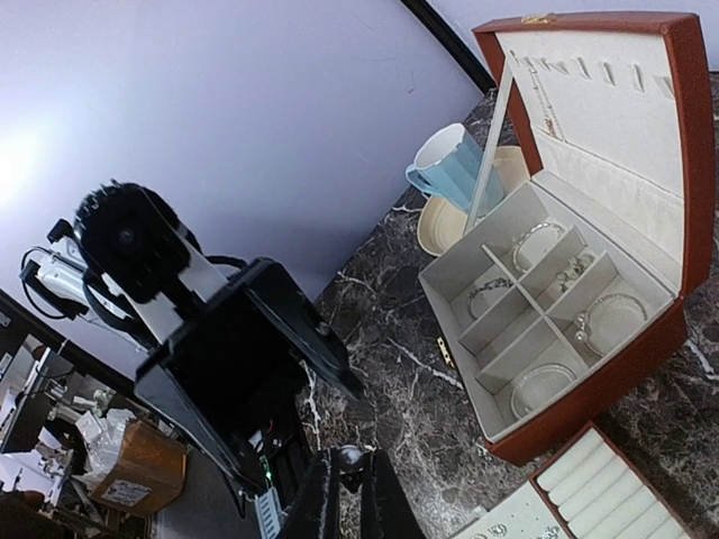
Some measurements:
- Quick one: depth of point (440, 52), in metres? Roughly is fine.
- 0.72 metres.
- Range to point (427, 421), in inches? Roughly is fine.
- 15 inches.
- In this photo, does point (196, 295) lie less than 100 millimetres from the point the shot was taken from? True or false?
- False.
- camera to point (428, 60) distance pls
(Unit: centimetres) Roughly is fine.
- 72 centimetres.
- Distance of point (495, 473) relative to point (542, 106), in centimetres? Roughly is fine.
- 32 centimetres.
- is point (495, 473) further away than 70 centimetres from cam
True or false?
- False.
